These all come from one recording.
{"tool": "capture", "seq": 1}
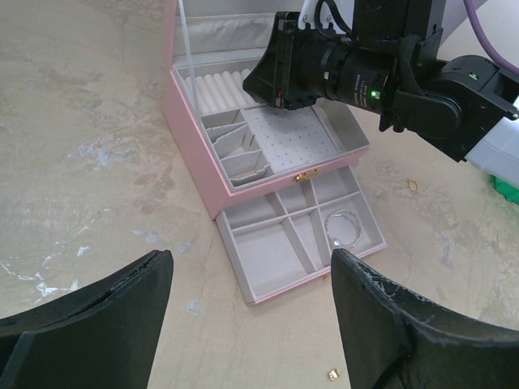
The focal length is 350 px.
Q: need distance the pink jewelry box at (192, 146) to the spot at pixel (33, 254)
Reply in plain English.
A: About 201 mm.
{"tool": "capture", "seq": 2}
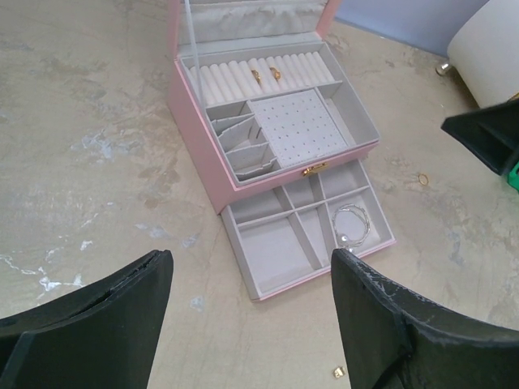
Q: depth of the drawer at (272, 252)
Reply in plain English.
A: Around 431 mm.
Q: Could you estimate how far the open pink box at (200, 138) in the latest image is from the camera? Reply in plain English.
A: 400 mm.
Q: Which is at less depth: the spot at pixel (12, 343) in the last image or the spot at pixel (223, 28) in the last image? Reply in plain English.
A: The spot at pixel (12, 343) in the last image is in front.
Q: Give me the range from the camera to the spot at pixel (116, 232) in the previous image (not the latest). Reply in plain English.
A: 392 mm.
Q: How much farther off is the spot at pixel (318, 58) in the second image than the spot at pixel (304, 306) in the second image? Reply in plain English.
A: 75 mm, approximately.
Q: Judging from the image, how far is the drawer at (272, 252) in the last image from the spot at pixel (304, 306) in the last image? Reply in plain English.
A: It's about 77 mm.
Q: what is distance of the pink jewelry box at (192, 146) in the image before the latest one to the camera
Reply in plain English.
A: Roughly 421 mm from the viewpoint.
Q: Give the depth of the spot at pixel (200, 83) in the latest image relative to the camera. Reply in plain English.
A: I'd say 402 mm.
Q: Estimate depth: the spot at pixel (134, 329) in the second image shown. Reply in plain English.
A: 106 mm, roughly.
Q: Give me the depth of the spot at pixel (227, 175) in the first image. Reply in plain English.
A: Roughly 402 mm from the viewpoint.
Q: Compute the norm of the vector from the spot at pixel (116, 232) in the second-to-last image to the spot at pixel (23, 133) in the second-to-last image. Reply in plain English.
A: Straight line: 155 mm.
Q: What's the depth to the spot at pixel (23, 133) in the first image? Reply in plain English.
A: Roughly 399 mm from the viewpoint.
